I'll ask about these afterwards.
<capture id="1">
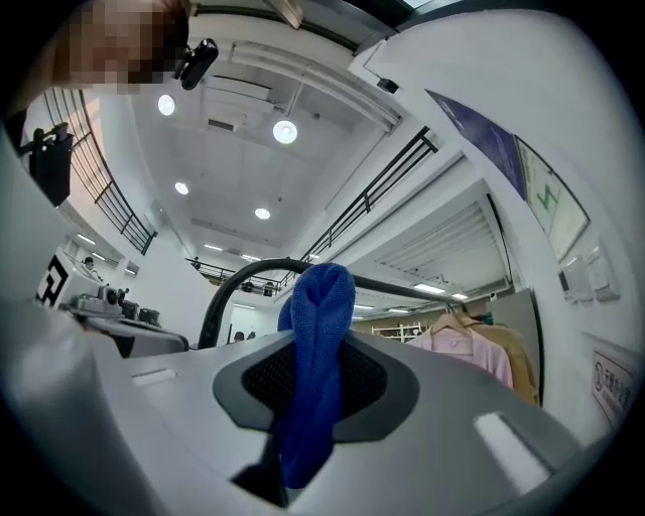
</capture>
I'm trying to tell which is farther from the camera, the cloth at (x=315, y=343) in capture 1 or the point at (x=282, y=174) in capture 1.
point at (x=282, y=174) in capture 1
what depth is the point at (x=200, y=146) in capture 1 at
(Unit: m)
2.76
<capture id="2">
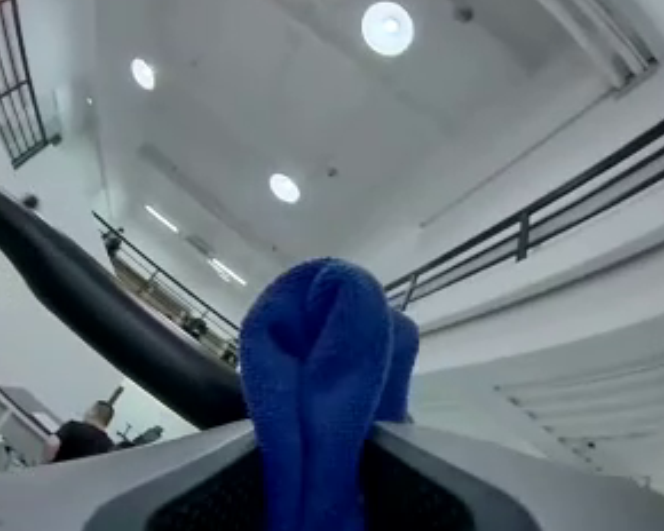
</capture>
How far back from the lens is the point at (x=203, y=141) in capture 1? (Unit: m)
2.68
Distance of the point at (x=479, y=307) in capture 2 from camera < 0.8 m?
no
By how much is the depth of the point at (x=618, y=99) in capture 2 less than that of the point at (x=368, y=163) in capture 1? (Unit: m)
0.73
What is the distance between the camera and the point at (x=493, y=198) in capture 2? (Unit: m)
3.07
